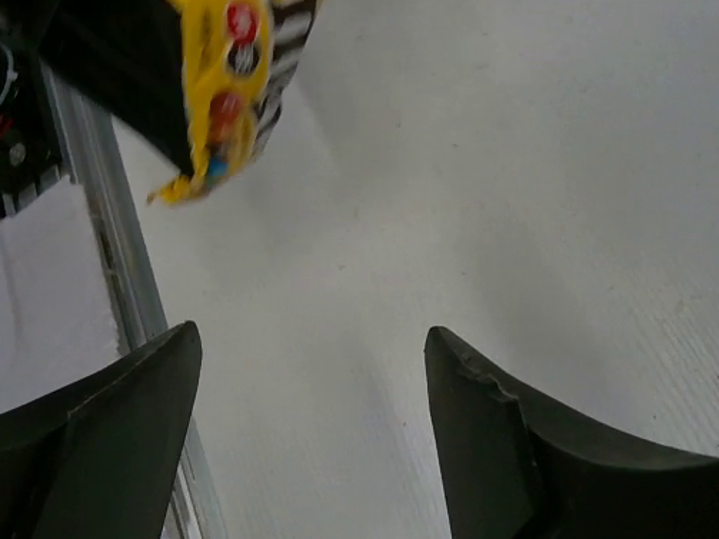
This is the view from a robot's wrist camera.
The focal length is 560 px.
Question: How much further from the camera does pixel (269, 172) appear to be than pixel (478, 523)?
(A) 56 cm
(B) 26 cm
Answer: B

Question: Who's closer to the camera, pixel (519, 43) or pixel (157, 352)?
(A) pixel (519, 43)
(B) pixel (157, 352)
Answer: B

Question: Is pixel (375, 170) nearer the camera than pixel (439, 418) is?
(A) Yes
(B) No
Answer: B

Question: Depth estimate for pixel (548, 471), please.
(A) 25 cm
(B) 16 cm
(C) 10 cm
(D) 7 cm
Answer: D

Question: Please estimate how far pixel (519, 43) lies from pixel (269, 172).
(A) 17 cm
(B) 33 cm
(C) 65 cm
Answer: A

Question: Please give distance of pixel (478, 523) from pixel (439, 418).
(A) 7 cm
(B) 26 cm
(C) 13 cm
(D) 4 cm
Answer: D

